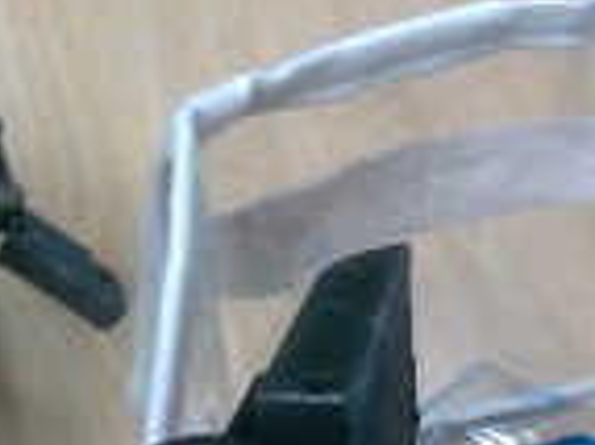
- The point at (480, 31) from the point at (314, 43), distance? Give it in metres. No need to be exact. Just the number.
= 0.31
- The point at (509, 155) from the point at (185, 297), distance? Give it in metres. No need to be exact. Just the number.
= 0.13
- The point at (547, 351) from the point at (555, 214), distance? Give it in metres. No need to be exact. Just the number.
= 0.08
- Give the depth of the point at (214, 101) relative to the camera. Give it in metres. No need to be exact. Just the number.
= 0.16
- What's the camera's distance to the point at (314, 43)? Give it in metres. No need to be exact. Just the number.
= 0.49
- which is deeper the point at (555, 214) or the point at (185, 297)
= point at (555, 214)
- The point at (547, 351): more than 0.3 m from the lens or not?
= Yes
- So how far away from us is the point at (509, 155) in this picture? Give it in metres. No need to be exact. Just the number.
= 0.24
